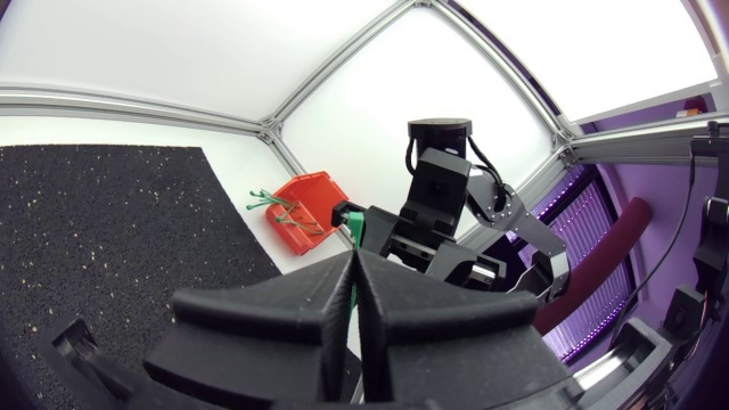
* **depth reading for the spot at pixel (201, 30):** 384 millimeters.
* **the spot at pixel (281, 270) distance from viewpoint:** 494 millimeters.
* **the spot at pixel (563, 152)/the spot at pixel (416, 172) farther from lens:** The spot at pixel (563, 152).
